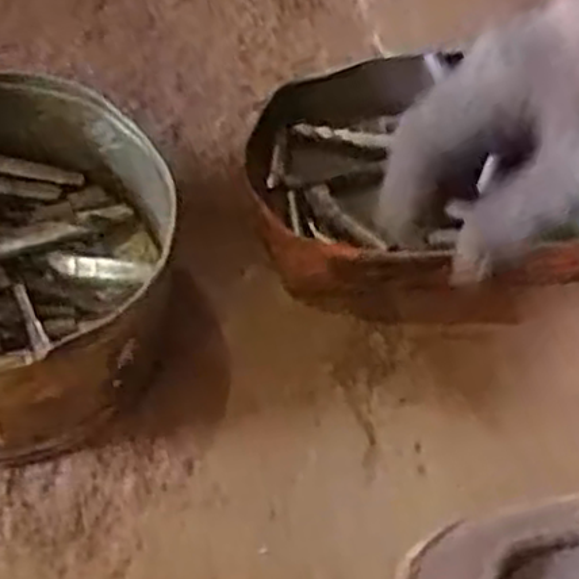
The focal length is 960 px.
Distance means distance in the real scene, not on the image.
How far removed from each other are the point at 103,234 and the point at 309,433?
0.154m

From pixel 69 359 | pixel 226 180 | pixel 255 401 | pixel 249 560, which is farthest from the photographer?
pixel 226 180

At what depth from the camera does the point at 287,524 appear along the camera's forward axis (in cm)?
46.0

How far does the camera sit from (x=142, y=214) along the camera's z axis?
530 millimetres

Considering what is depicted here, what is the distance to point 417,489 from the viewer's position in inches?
18.67

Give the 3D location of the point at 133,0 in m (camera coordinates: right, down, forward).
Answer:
(-0.110, -0.203, 0.659)

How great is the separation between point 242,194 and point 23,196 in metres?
0.136

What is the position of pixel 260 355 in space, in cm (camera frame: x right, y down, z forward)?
(-1.6, 3.5, 50.9)

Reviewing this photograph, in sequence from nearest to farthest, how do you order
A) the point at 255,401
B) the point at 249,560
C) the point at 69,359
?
the point at 69,359 → the point at 249,560 → the point at 255,401

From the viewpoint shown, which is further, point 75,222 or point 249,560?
point 75,222

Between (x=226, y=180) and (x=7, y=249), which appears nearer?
(x=7, y=249)

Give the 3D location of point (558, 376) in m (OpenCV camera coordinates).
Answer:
(0.139, 0.045, 0.514)

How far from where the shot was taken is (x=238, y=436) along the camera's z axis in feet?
1.575

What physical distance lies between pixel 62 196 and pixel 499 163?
0.245m

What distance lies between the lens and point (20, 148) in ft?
1.702

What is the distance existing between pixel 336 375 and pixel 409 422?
45 millimetres

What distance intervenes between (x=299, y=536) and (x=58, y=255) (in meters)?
0.185

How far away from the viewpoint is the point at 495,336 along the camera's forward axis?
533 mm

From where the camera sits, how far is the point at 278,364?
508 millimetres

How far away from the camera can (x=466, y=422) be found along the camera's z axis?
499 mm

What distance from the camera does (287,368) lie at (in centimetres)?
50.7

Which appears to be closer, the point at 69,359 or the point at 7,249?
the point at 69,359
